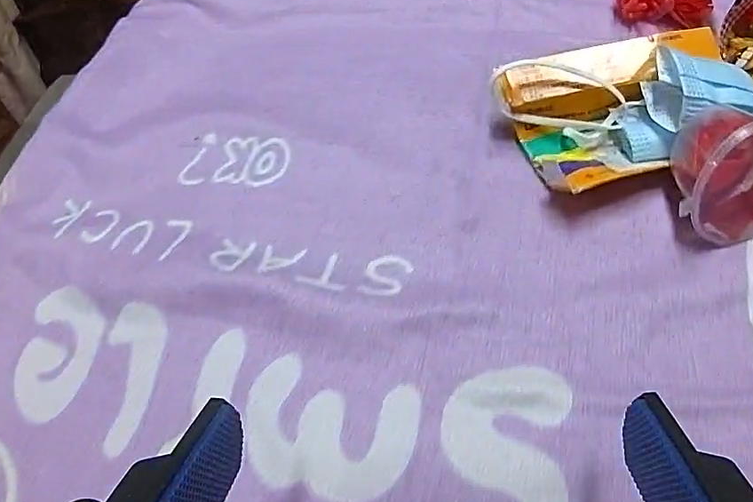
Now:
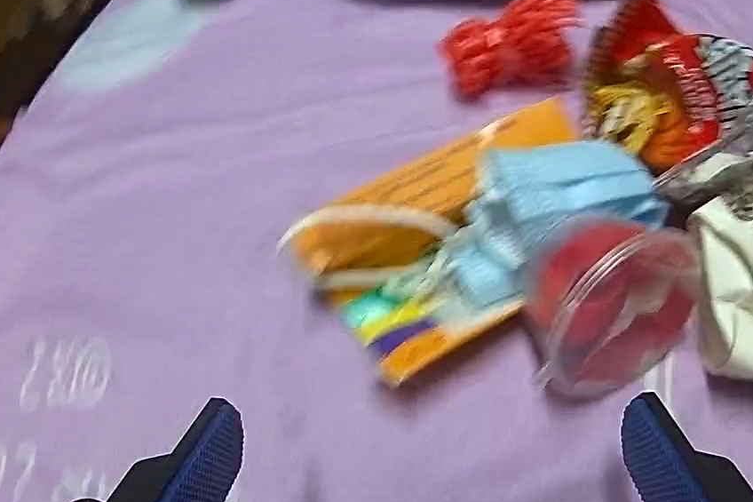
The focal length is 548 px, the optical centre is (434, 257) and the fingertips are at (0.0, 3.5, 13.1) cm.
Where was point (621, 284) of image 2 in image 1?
[749, 155]
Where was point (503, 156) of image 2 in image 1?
[673, 53]
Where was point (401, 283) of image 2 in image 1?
[576, 131]
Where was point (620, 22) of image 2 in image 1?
out of view
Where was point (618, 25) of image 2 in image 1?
out of view
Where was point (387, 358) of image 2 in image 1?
[568, 175]
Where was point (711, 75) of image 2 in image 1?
out of view
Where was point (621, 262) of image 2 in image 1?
out of view
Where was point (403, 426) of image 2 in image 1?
[563, 236]
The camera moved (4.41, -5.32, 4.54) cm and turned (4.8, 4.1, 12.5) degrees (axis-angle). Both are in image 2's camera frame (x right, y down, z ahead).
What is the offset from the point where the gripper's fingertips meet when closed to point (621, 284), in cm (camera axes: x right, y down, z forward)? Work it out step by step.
Same point in image 1: (749, 155)
Lens distortion: too large to triangulate
Estimated depth ≈ 13.9 cm
Right of the camera ≈ 4.9 cm
Down from the camera ≈ 0.7 cm
Offset = (right, down, depth) − fingertips = (4.9, 0.7, 13.9) − (0.0, 3.5, 13.1) = (4.9, -2.8, 0.8) cm
Between the fingers? no
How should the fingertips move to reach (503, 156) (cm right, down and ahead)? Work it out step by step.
Same point in image 1: (673, 53)
Lens distortion: too large to triangulate
Estimated depth ≈ 16.5 cm
Right of the camera = (x − centre x) × depth / focal length = (503 − 434) × 16.5 / 548 = 2.1 cm
Down from the camera = (y − centre y) × depth / focal length = (156 − 257) × 16.5 / 548 = -3.0 cm
Offset = (right, down, depth) − fingertips = (2.1, -3.0, 16.5) − (0.0, 3.5, 13.1) = (2.1, -6.5, 3.4) cm
Between the fingers? no
